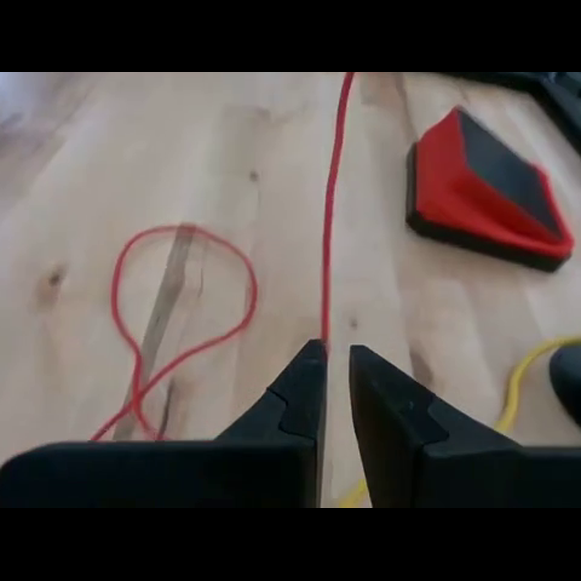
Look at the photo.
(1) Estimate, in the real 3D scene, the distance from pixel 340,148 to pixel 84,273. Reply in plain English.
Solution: I get 0.215 m.
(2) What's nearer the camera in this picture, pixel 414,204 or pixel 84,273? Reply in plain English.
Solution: Pretty sure it's pixel 84,273.
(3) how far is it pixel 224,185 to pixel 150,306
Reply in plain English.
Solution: Close to 0.108 m.
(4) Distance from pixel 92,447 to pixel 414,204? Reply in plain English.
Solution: It's about 0.266 m.
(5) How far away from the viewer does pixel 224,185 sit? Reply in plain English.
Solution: 0.266 m, roughly.
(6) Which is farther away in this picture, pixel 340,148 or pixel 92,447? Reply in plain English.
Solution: Pixel 340,148, it's more distant.
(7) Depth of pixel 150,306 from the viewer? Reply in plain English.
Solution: 0.196 m.
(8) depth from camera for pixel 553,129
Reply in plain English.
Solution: It's 0.423 m away.
